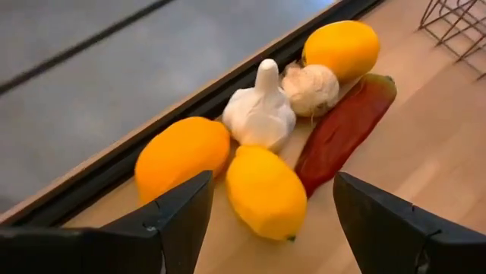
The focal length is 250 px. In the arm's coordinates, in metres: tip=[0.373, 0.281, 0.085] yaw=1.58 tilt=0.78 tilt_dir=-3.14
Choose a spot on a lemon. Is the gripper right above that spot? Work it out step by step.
Lemon: at (265, 192)
Going straight down, the gripper lands at: (261, 202)
Gap right in the picture ≈ 0.002 m
Gap up in the picture ≈ 0.005 m
Picture right, in the arm's axes = (cos(yaw), sin(yaw)) = (cos(1.58), sin(1.58)) = (-0.009, 1.000)
Picture up, in the arm's axes = (-sin(yaw), cos(yaw)) = (-1.000, -0.009)
Move = gap right × picture right + gap up × picture up = 0.002 × (-0.009, 1.000) + 0.005 × (-1.000, -0.009) = (-0.005, 0.002) m
Target = tip + move = (0.373, 0.281) + (-0.005, 0.002) = (0.368, 0.283) m
Length of the move = √((-0.005)² + 0.002²) = 0.005 m
Lined up (within 0.02 m)? 0.005 < 0.02, so yes
